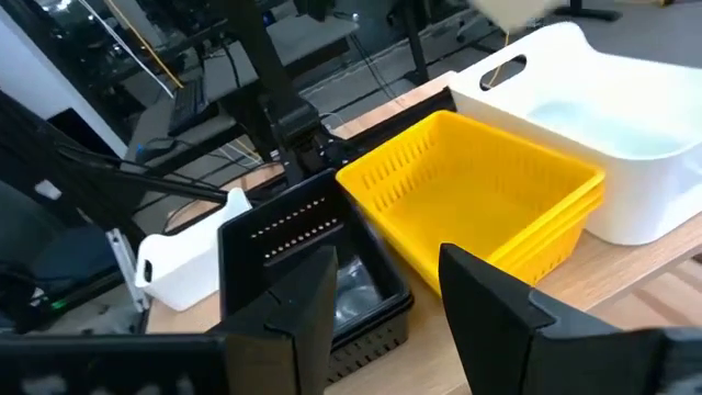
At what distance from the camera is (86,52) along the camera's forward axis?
3.12 m

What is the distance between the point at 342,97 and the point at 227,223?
2906 millimetres

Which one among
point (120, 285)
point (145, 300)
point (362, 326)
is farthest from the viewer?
point (120, 285)

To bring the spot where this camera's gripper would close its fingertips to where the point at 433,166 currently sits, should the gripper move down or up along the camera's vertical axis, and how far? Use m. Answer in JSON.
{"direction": "up", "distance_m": 0.048}

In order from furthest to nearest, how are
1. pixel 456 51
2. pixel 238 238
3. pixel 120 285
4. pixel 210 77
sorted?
pixel 456 51 → pixel 210 77 → pixel 120 285 → pixel 238 238

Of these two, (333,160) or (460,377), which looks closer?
(460,377)

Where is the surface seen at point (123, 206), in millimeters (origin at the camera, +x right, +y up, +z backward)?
(-426, -15, -643)

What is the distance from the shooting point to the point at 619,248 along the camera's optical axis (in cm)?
24.2

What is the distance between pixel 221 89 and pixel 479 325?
1.10 m

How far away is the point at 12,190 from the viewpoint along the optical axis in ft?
5.34

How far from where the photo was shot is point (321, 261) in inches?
3.56

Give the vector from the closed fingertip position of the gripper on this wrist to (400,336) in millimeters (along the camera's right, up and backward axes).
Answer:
(16, -69, -117)

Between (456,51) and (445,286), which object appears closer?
(445,286)

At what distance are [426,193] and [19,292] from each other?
0.82 meters

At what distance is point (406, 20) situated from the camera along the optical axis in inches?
96.96

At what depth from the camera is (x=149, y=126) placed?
1249mm

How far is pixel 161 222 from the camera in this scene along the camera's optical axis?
30.14 inches

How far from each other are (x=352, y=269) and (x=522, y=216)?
0.14 m

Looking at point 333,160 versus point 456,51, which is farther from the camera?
point 456,51

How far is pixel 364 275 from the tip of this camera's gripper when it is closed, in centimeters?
17.5

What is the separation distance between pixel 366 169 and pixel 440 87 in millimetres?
600

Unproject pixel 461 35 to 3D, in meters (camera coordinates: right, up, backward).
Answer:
(0.878, 1.391, -3.037)

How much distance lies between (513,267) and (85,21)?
4059mm

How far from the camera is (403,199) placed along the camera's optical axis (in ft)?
1.06

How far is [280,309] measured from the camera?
0.216 feet

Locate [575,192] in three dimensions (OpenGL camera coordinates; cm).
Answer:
(11.6, 0.3, -19.0)

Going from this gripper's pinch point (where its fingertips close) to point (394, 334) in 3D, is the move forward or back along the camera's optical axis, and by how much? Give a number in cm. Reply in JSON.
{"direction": "forward", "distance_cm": 11.0}
